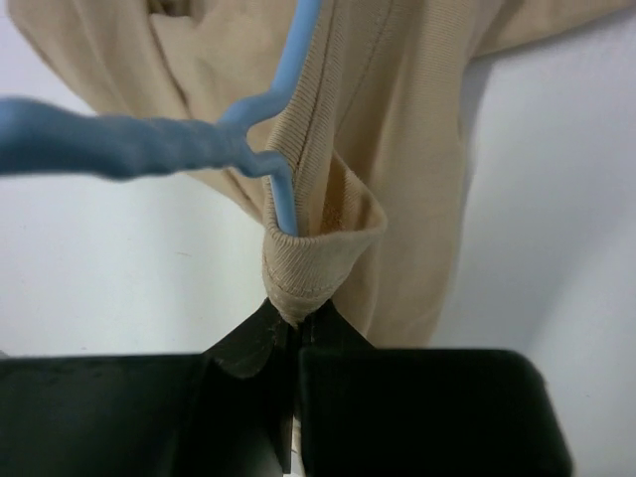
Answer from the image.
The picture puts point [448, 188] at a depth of 18.9 cm.
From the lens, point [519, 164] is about 19.0 cm away.
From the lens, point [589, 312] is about 20.0 cm away.
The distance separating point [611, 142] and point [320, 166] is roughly 14.0 cm.
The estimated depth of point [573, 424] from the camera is 22.4 cm.
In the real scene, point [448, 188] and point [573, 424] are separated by 16.2 cm, point to point.
